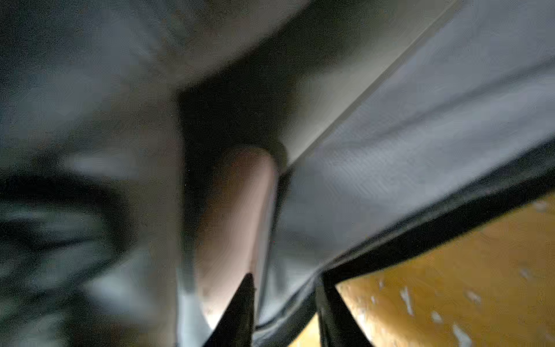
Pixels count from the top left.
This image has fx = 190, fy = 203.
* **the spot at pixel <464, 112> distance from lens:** 8.1 cm.
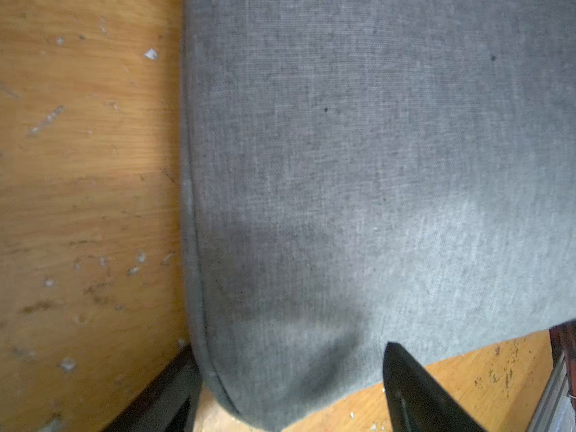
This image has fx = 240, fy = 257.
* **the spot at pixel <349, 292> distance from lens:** 9.7 cm.
